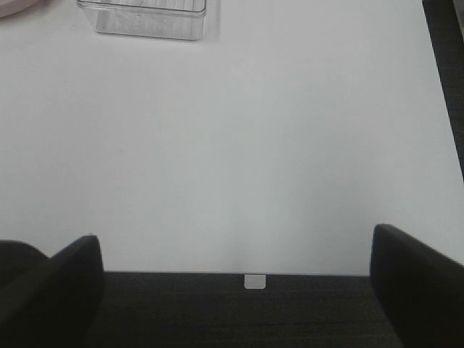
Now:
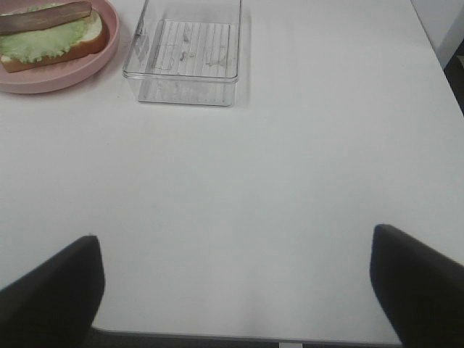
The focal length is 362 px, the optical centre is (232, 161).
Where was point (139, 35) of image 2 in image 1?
out of view
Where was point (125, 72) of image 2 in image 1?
[79, 1]
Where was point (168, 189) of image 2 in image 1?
[134, 134]
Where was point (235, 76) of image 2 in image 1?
[204, 9]
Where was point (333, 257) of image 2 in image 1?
[295, 202]
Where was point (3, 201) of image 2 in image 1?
out of view
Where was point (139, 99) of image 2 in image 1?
[97, 30]
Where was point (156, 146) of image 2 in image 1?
[119, 86]
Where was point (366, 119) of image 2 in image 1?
[338, 59]
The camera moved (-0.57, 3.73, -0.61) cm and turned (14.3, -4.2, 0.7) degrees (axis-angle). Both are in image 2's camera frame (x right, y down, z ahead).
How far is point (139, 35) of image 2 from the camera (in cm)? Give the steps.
Same point in image 1: out of view, so can't triangulate
Depth ≈ 46.3 cm
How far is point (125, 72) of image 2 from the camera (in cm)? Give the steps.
Same point in image 1: (79, 1)
Lens distortion: small
Without the rotation = (79, 1) rotated by (-14.3, 4.2, -0.7) degrees = (118, 104)
Shift in y = 104 − 72 = 32 px
Pixels from centre = 104 − 161 = -57 px
Depth = (focal length × move down − pixels from centre × move ahead) ÷ shift = (362 × 3.73 − (-57) × (-0.61)) ÷ 32 = (1350.26 − 34.77) ÷ 32 = 1315.49 ÷ 32 = 41.1 cm
